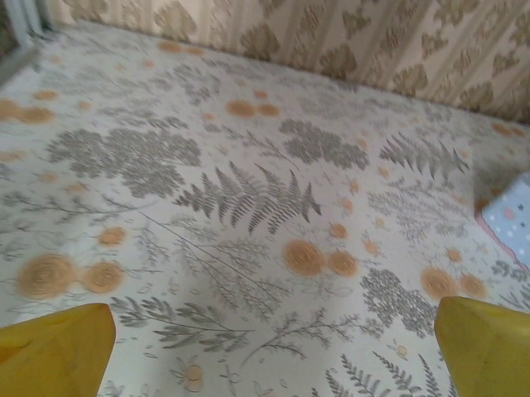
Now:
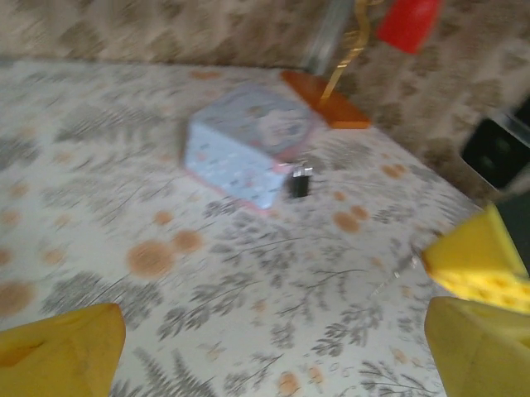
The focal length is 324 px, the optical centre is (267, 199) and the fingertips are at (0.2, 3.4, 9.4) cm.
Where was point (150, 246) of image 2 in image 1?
[440, 274]
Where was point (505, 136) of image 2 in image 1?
out of view
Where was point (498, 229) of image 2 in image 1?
out of view
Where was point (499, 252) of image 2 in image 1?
out of view
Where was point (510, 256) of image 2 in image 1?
out of view
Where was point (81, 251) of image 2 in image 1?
[389, 252]
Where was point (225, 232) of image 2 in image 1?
[511, 297]
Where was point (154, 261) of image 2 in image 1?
[443, 289]
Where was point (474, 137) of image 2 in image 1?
out of view
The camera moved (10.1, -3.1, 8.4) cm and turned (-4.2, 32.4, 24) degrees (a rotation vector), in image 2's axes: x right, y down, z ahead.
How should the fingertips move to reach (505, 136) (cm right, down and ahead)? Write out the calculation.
Match in image 1: out of view, so can't triangulate
Depth ≈ 19.6 cm
Right of the camera ≈ 14.6 cm
Down from the camera ≈ -3.8 cm
From the fingertips = (right, down, depth) - fingertips = (14.6, -3.8, 19.6) - (0.2, 3.4, 9.4) = (14.4, -7.2, 10.2) cm
Between the fingers? no
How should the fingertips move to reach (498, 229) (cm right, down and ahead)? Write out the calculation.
Match in image 1: out of view, so can't triangulate
Depth ≈ 14.3 cm
Right of the camera ≈ 10.4 cm
Down from the camera ≈ 1.4 cm
From the fingertips = (right, down, depth) - fingertips = (10.4, 1.4, 14.3) - (0.2, 3.4, 9.4) = (10.2, -2.0, 4.9) cm
Between the fingers? no
